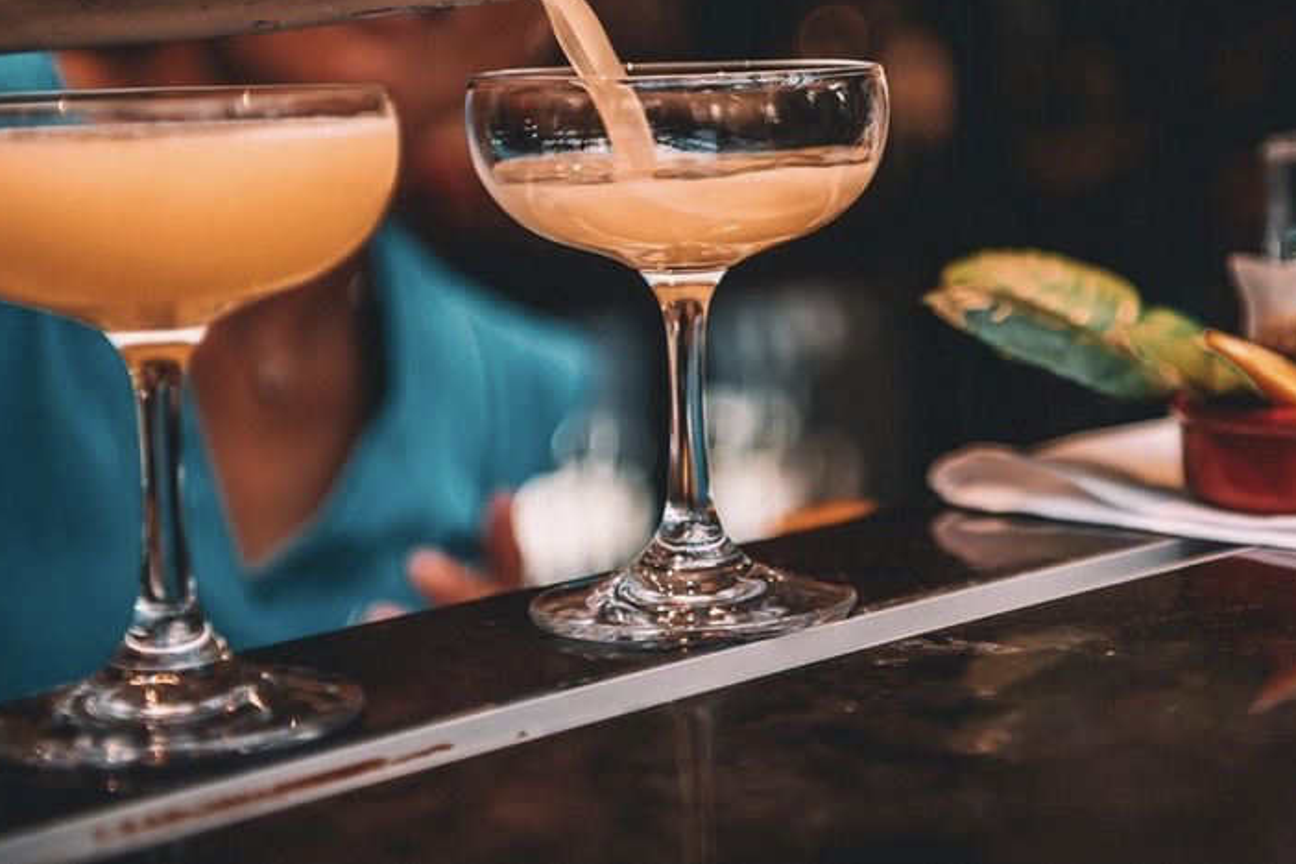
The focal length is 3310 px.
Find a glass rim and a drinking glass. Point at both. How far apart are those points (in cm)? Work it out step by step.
Glass rim: at (676, 72), depth ≈ 79.1 cm
Drinking glass: at (682, 239), depth ≈ 77.6 cm
Offset across the image ≈ 4.0 cm
Depth offset = 79.1 - 77.6 = 1.5 cm
Straight-line distance = √(offset across the image² + depth offset²) = √(4.0² + 1.5²) = 4.3 cm
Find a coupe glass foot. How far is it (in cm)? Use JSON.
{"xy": [167, 717], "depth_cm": 68.2}
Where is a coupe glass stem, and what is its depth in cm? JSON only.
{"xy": [163, 534], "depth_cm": 69.7}
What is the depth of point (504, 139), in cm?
77.6
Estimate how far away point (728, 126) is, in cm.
75.4
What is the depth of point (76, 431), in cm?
113.4
